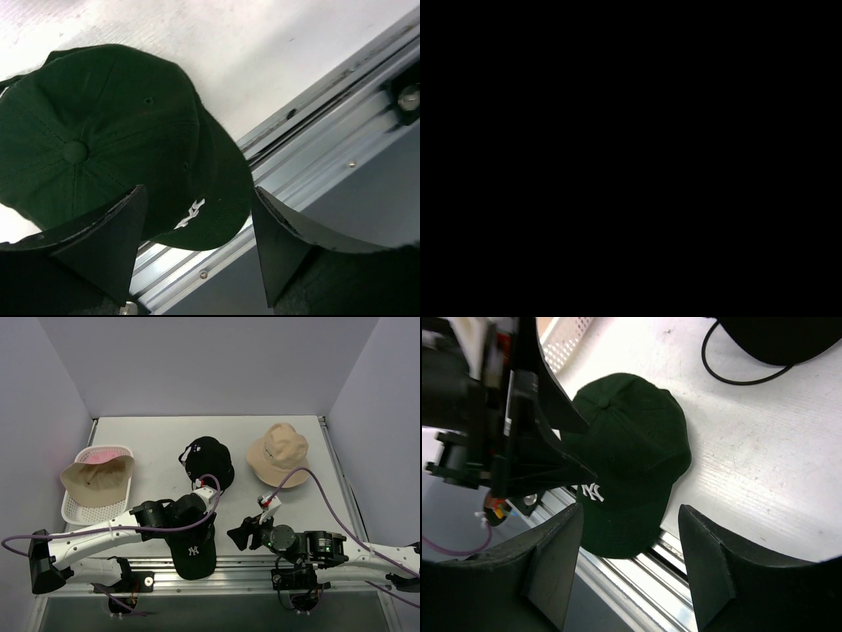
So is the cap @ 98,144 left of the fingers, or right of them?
Left
